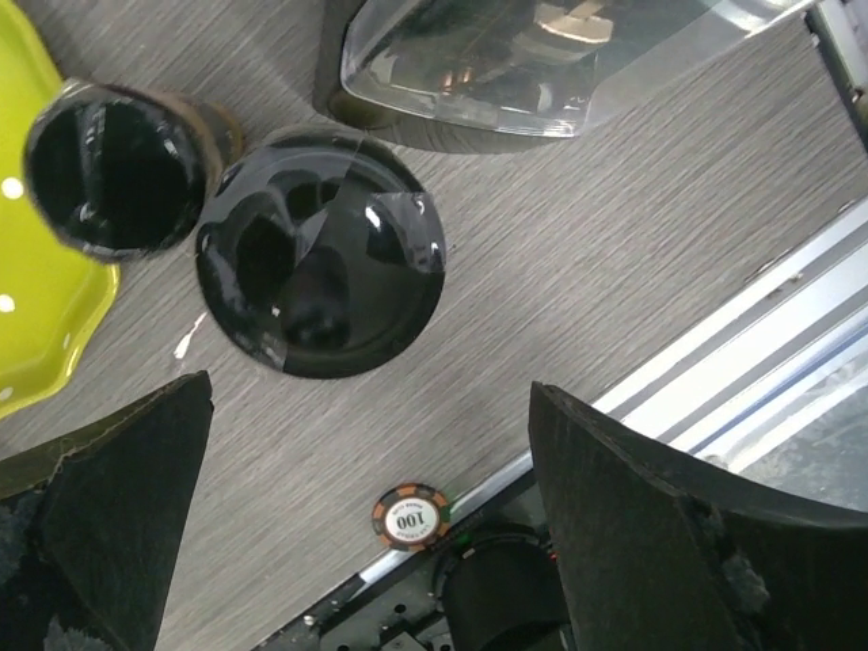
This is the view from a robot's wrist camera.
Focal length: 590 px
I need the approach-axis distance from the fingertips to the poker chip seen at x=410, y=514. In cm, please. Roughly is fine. The poker chip seen at x=410, y=514: 3 centimeters.
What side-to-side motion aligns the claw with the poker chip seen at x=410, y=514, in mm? Maybe 19 millimeters to the right.
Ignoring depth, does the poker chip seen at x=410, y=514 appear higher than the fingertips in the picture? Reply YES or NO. NO.
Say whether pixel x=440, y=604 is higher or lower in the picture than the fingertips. Pixel x=440, y=604 is lower in the picture.
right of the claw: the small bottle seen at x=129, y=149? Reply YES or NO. NO.
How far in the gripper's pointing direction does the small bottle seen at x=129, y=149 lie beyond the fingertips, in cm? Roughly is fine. That'd be 3 centimeters.
